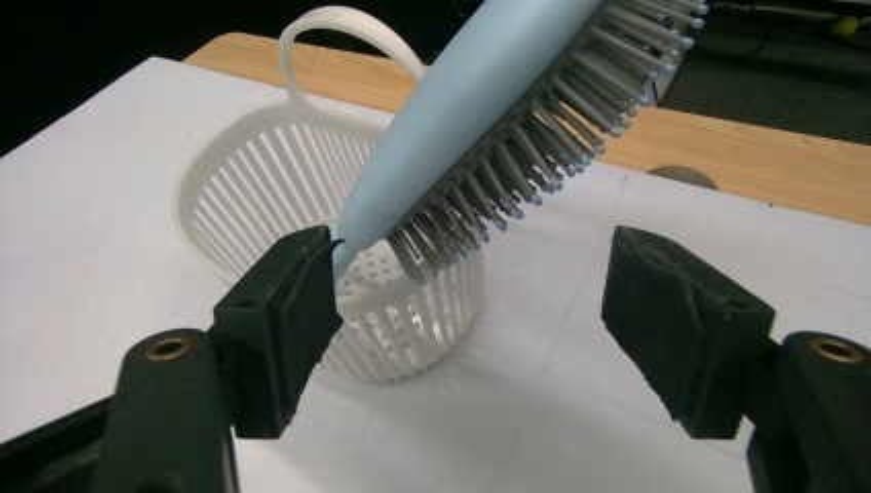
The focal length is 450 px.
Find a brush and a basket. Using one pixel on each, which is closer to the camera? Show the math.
Brush: at (533, 87), depth: about 8.9 cm
Basket: at (263, 185), depth: about 24.2 cm
Compare the depths: 8.9 < 24.2
Answer: brush
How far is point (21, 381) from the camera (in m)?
0.26
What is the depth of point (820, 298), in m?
0.22
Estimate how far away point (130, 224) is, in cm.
32.6
